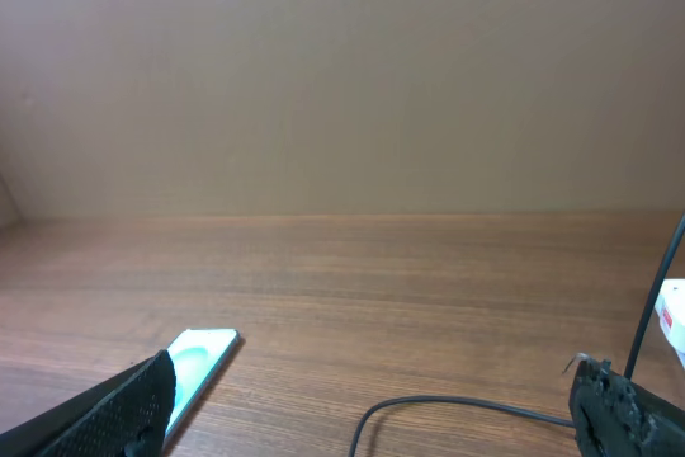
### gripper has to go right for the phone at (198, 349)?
No.

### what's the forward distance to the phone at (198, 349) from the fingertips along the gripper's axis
0.238m.

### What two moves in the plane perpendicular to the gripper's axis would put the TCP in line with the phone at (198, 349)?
Left by 0.171m; down by 0.200m.

